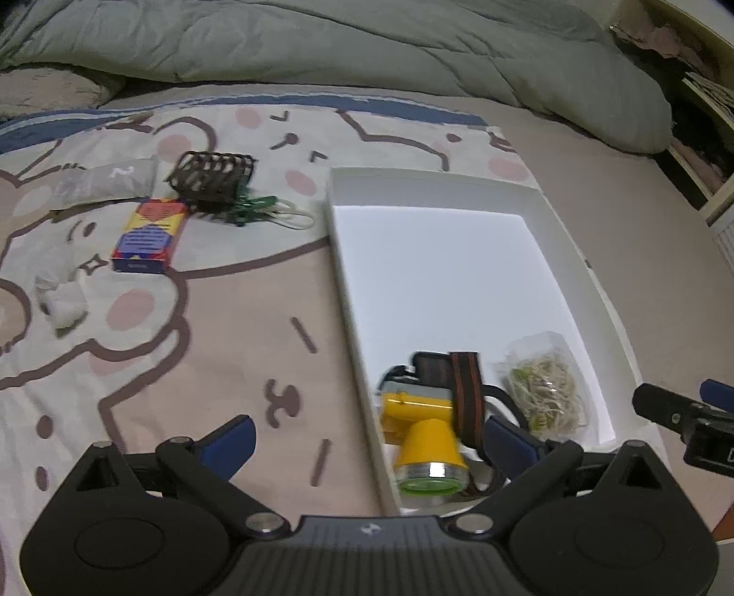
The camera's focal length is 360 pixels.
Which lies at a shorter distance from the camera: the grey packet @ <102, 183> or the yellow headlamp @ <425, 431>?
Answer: The yellow headlamp
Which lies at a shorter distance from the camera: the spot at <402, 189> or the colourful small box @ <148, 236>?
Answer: The colourful small box @ <148, 236>
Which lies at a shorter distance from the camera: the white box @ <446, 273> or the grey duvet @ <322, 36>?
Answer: The white box
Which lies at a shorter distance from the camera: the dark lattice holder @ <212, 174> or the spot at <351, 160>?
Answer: The dark lattice holder @ <212, 174>
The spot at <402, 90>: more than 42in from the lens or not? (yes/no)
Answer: No
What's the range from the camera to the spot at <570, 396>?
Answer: 10.6in
